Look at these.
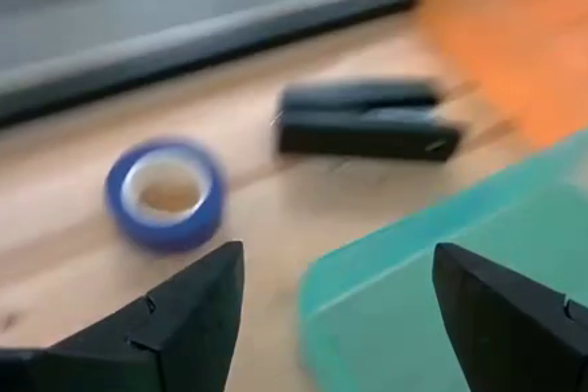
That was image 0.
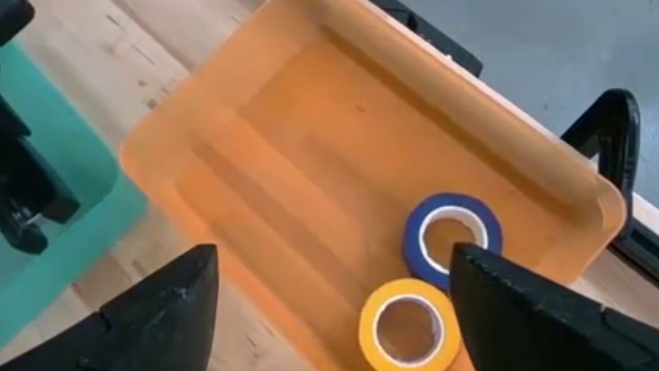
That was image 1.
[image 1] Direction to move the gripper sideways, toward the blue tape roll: right.
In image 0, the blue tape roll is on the left.
